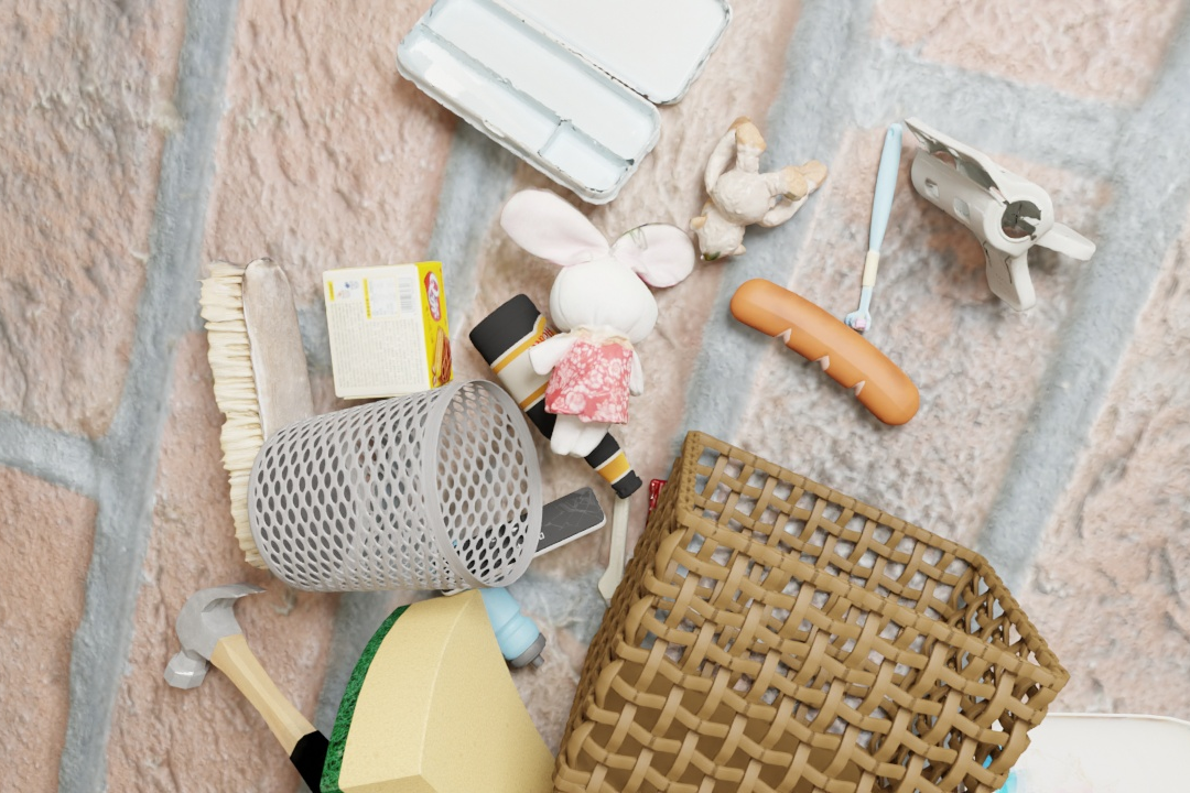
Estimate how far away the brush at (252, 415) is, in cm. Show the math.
Opposite edges: (218, 262), (264, 569)
Actual span across the line of sight: about 26.5 cm
Span in the image = sqrt((264 - 218)^2 + (569 - 262)^2) = 310 px
Focal length: about 1010 px
Depth = focal length * actual span / span in the image = 1010 * 26.5 / 310 = 86.3 cm
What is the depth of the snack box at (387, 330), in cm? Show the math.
Opposite edges: (382, 265), (394, 396)
Actual span across the line of sight: about 10.8 cm
Span in the image = sqrt((394 - 382)^2 + (396 - 265)^2) = 132 px
Depth = focal length * actual span / span in the image = 1010 * 10.8 / 132 = 82.6 cm
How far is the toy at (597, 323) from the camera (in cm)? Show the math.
Opposite edges: (558, 195), (558, 455)
Actual span across the line of sight: about 19.4 cm
Span in the image = 455 - 195 = 260 px
Depth = focal length * actual span / span in the image = 1010 * 19.4 / 260 = 75.4 cm
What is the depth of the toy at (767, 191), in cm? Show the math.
Opposite edges: (765, 142), (699, 253)
Actual span across the line of sight: about 9.7 cm
Span in the image = sqrt((765 - 699)^2 + (253 - 142)^2) = 129 px
Depth = focal length * actual span / span in the image = 1010 * 9.7 / 129 = 75.9 cm
